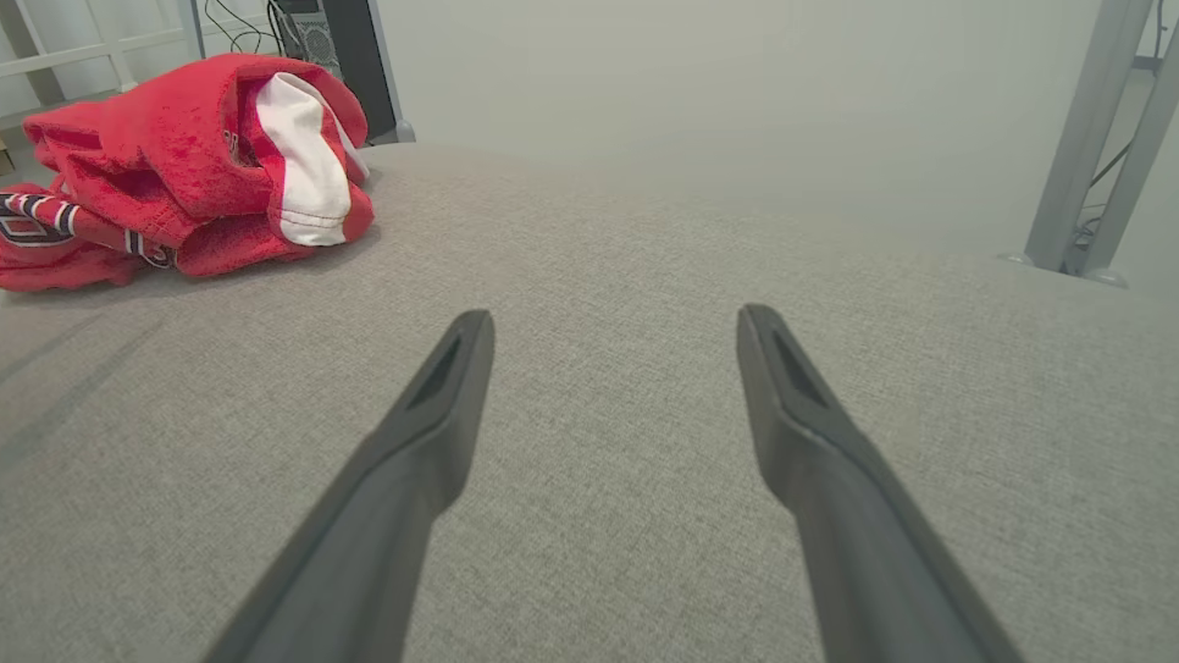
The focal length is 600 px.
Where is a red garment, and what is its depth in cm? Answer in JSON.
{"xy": [212, 172], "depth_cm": 30.3}
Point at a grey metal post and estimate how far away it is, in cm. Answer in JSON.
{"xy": [34, 75], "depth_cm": 186.6}
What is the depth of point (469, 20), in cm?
85.9
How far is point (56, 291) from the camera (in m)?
0.345
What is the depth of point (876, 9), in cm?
55.2
